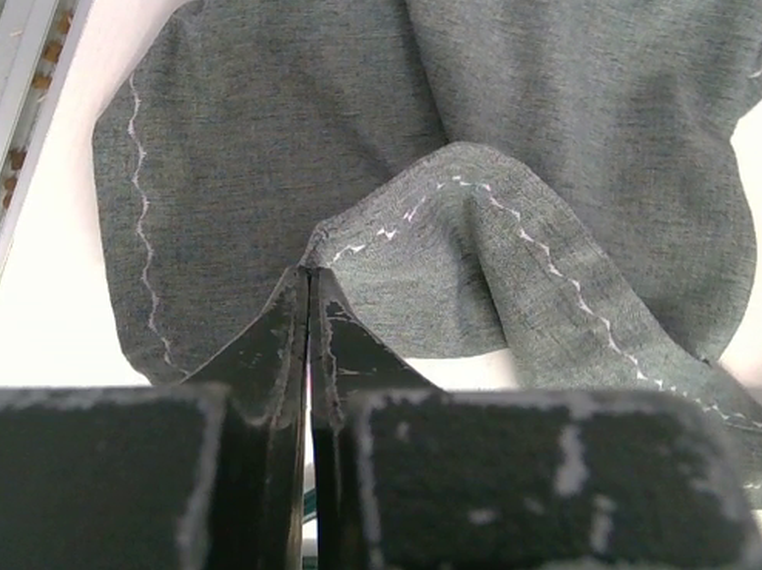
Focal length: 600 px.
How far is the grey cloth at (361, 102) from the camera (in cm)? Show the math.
Actual size ≈ 30.5 cm
Endpoints: (120, 89), (735, 123)
Size in the image = √((735 - 120)² + (123 - 89)²) = 616 px
Depth = focal length · actual size / size in the image = 600 · 30.5 / 616 = 29.7 cm
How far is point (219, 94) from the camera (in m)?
0.262
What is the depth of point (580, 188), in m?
0.296
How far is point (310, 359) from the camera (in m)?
0.092
